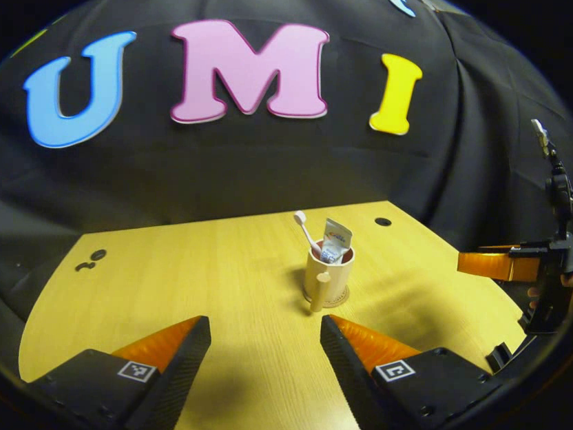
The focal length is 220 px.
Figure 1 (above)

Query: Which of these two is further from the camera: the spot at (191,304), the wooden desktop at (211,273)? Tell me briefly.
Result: Farther: the wooden desktop at (211,273)
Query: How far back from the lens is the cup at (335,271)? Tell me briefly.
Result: Maybe 311mm.
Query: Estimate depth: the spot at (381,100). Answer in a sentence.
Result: Its depth is about 492mm.
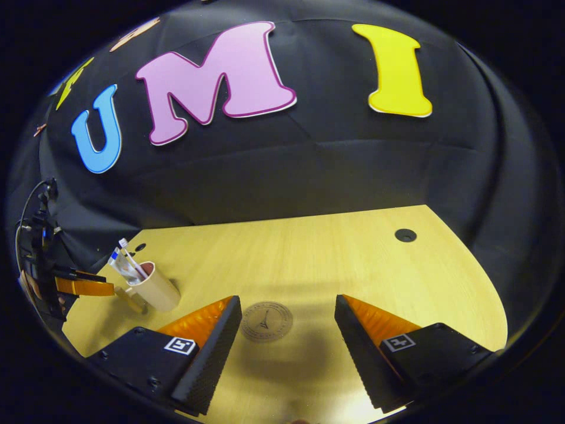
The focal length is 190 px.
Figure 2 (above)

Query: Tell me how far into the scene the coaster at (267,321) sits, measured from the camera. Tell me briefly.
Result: Looks like 242mm.
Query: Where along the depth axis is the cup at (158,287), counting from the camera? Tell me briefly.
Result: Maybe 267mm.
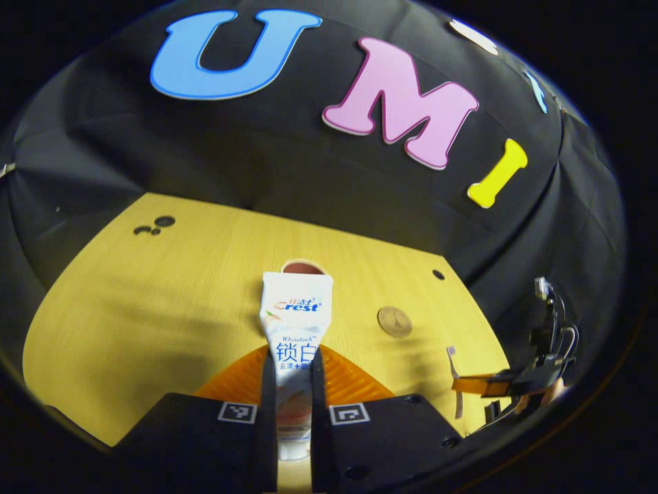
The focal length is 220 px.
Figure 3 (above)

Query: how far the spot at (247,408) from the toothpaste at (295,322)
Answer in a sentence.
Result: My estimate is 69mm.
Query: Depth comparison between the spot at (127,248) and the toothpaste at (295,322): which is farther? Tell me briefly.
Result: The spot at (127,248), I'd say.
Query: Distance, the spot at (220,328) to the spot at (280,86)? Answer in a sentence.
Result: I get 496mm.
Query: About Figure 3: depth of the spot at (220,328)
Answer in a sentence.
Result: I'd say 272mm.
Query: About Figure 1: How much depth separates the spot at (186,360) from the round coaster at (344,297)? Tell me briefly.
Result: Around 275mm, I think.
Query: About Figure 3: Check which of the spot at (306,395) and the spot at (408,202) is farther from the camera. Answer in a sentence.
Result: That would be the spot at (408,202).
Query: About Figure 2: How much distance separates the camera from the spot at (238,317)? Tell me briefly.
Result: Around 129mm.
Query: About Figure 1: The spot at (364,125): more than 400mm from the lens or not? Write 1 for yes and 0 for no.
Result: 1
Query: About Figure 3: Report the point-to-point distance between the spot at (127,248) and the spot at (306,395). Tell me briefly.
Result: Looks like 438mm.
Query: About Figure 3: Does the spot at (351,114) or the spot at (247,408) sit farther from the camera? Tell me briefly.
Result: Looks like the spot at (351,114).
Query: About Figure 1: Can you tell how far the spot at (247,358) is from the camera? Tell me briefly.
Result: 239mm.
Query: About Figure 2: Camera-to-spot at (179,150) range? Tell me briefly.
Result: Looks like 397mm.
